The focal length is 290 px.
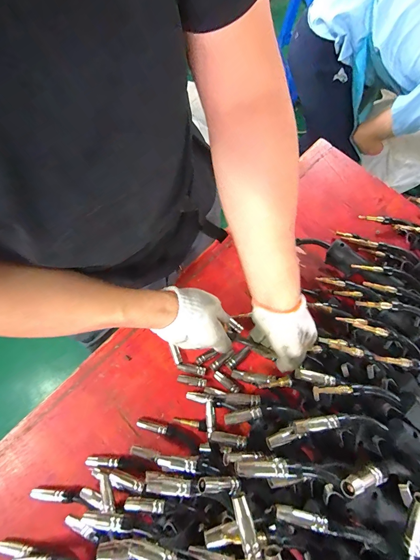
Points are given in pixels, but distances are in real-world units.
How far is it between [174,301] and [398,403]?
328 millimetres

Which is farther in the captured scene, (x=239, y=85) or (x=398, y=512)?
(x=398, y=512)

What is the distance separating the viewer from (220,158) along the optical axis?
322 millimetres

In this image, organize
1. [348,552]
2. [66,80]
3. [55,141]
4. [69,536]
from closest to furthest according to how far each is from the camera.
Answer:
1. [66,80]
2. [55,141]
3. [348,552]
4. [69,536]

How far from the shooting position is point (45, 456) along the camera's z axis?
18.83 inches

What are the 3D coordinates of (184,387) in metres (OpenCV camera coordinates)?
(-0.047, 0.194, 0.516)

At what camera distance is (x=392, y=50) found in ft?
2.503

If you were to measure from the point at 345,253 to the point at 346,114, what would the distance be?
688mm

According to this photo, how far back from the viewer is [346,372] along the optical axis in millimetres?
453

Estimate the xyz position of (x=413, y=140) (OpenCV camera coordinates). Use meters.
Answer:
(0.732, -0.503, 1.031)

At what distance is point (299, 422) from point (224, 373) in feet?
0.651

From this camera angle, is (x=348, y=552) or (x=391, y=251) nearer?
(x=348, y=552)

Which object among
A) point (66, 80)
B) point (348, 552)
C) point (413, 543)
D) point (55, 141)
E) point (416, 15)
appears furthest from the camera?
point (416, 15)

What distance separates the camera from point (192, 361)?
53.5 cm

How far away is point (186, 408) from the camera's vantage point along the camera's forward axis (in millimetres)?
507

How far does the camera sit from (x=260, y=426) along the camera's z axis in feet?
1.463

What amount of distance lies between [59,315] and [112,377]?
23.7 centimetres

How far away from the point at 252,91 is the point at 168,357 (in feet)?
1.426

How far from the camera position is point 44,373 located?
3.961ft

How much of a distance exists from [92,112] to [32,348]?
131.9 centimetres

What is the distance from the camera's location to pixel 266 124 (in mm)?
291

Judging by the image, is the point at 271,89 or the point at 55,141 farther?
the point at 271,89

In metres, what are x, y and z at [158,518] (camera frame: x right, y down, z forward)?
(-0.074, 0.341, 0.409)
